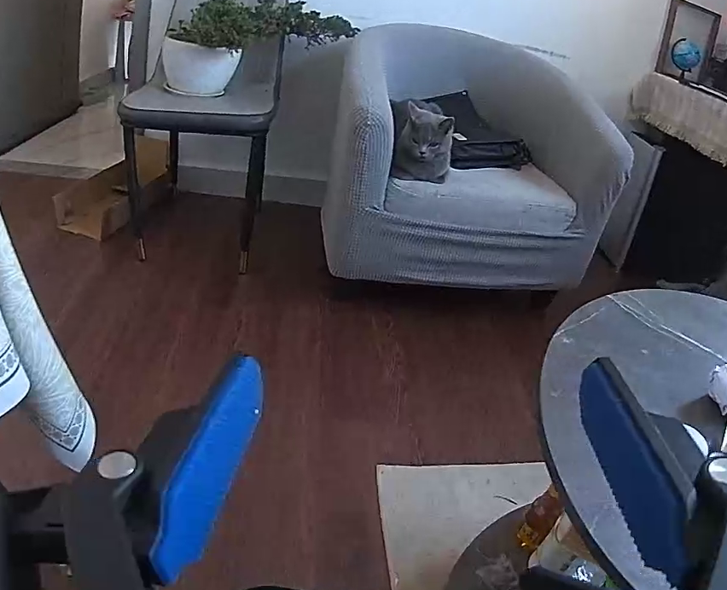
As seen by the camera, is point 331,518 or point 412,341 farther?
point 412,341

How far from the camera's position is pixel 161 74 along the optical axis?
1364mm

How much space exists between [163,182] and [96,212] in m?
0.254

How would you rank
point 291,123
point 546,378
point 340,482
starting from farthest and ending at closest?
point 291,123 > point 340,482 > point 546,378

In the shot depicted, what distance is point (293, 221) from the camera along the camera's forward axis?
5.578ft

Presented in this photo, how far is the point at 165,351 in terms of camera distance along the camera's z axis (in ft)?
3.618

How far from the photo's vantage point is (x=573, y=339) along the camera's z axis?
44.3 cm

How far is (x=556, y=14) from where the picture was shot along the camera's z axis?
147.2 centimetres

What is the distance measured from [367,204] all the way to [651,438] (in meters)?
1.074

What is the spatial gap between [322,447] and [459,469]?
0.852 feet

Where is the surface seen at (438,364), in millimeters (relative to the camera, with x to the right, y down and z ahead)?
(170, 163, 1202)

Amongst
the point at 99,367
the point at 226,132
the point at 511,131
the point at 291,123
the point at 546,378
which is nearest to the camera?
the point at 546,378

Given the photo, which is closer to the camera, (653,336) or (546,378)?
(546,378)

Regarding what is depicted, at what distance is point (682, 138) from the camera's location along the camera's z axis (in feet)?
4.623

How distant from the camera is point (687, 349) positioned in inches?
17.66

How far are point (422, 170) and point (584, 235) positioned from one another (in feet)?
1.504

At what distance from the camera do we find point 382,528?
0.825 m

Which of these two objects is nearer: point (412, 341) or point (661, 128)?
point (412, 341)

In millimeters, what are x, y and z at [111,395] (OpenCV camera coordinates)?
(-510, 214, 965)

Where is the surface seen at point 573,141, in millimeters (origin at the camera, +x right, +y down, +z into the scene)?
(534, -385, 1216)

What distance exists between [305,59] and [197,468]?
1.624 metres

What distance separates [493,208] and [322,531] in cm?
78.3

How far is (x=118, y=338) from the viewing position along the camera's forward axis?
1.102 m
